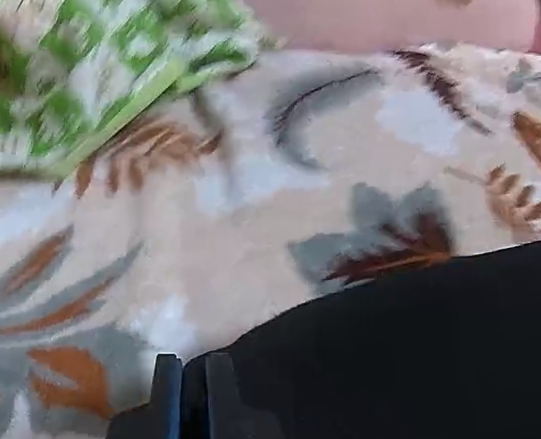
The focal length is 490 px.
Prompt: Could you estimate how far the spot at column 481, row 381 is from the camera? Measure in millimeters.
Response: 177 mm

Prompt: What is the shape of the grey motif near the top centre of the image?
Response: A curved, crescent-like shape

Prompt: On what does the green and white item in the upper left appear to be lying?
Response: On beige leaf-patterned fabric

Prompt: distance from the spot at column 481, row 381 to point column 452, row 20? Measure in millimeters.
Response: 585 mm

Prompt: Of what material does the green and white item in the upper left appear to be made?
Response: It appears to be made of soft fabric.

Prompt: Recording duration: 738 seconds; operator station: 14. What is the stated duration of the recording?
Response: 738 seconds

